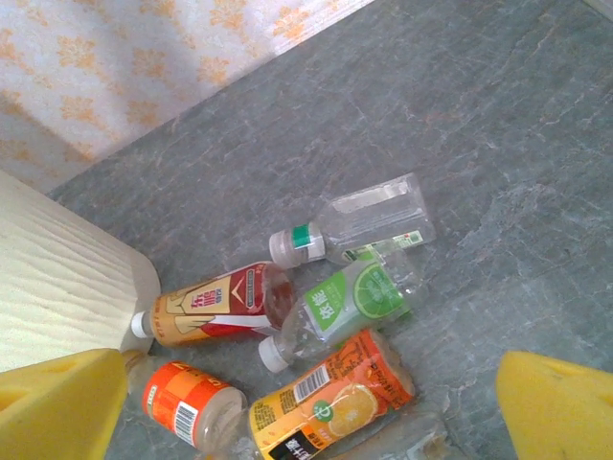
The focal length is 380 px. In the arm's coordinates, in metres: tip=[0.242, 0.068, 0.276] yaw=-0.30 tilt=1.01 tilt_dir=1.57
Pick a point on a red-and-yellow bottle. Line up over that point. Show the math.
Red-and-yellow bottle: pixel (215, 305)
Going straight down, the gripper lands at: (446, 408)
Gap right in the image ≈ -0.190 m
Gap up in the image ≈ 0.090 m
Image right, in the arm's axes = (cos(yaw), sin(yaw)) = (cos(-0.30), sin(-0.30)) = (0.955, -0.296)
Image up, in the arm's axes = (-sin(yaw), cos(yaw)) = (0.296, 0.955)
Move = gap right × image right + gap up × image up = -0.190 × (0.955, -0.296) + 0.090 × (0.296, 0.955) = (-0.155, 0.142) m
Goal = tip + move = (0.242, 0.068) + (-0.155, 0.142) = (0.087, 0.210) m
Distance to move = √((-0.155)² + 0.142²) = 0.210 m
Lined up to begin with (within 0.02 m)? 0.210 ≥ 0.02, so no
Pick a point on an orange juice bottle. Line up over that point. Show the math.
Orange juice bottle: pixel (331, 397)
Going straight down, the gripper lands at: (446, 408)
Gap right in the image ≈ -0.076 m
Gap up in the image ≈ 0.007 m
Image right, in the arm's axes = (cos(yaw), sin(yaw)) = (cos(-0.30), sin(-0.30)) = (0.955, -0.296)
Image up, in the arm's axes = (-sin(yaw), cos(yaw)) = (0.296, 0.955)
Move = gap right × image right + gap up × image up = -0.076 × (0.955, -0.296) + 0.007 × (0.296, 0.955) = (-0.071, 0.029) m
Goal = tip + move = (0.242, 0.068) + (-0.071, 0.029) = (0.171, 0.097) m
Distance to move = √((-0.071)² + 0.029²) = 0.077 m
Lined up to begin with (within 0.02 m)? 0.077 ≥ 0.02, so no
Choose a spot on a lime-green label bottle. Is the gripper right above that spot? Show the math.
Lime-green label bottle: pixel (356, 305)
Going straight down, the gripper lands at: (446, 408)
Gap right in the image ≈ -0.053 m
Gap up in the image ≈ 0.078 m
Image right, in the arm's axes = (cos(yaw), sin(yaw)) = (cos(-0.30), sin(-0.30)) = (0.955, -0.296)
Image up, in the arm's axes = (-sin(yaw), cos(yaw)) = (0.296, 0.955)
Move = gap right × image right + gap up × image up = -0.053 × (0.955, -0.296) + 0.078 × (0.296, 0.955) = (-0.028, 0.090) m
Goal = tip + move = (0.242, 0.068) + (-0.028, 0.090) = (0.214, 0.158) m
Distance to move = √((-0.028)² + 0.090²) = 0.094 m
Lined up (within 0.02 m)? 0.094 ≥ 0.02, so no
